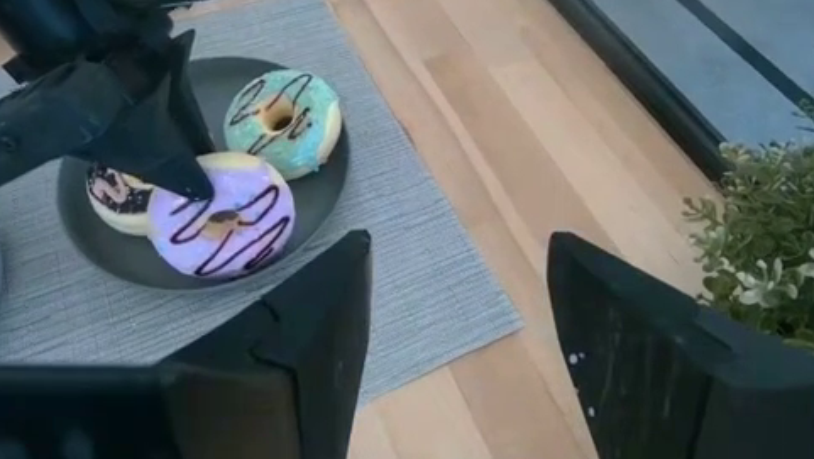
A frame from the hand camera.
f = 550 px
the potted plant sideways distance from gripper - 14.2 cm to the right.
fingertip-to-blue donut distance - 30.8 cm.
